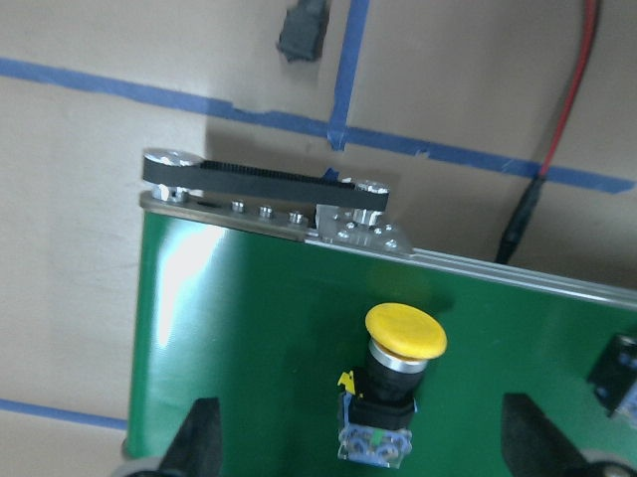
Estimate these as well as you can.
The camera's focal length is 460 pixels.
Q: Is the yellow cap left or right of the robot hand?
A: Right
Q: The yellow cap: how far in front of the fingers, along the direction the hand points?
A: 59 mm
